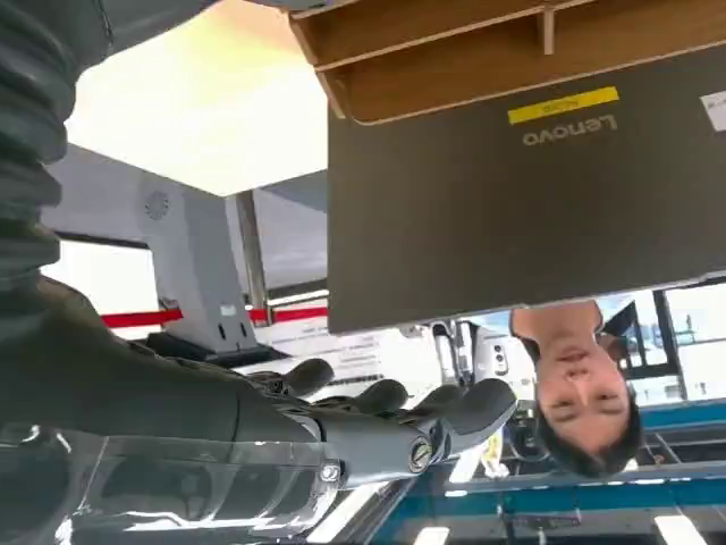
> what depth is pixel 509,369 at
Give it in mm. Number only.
2080
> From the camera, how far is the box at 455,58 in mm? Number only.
232
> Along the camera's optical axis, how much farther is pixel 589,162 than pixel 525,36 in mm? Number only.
90
